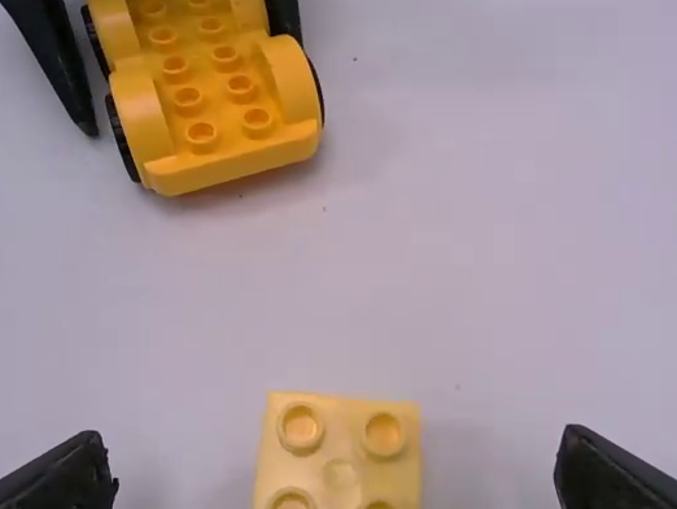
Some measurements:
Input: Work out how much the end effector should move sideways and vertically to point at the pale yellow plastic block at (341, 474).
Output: Right: 2 mm, then down: 5 mm
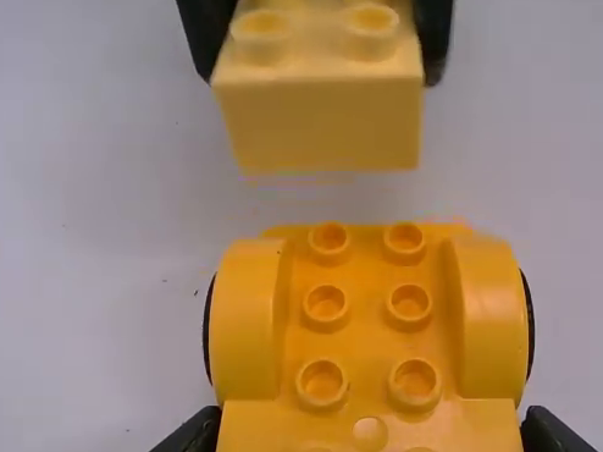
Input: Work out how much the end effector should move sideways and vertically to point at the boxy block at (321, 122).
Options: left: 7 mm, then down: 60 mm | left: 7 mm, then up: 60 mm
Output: left: 7 mm, then up: 60 mm
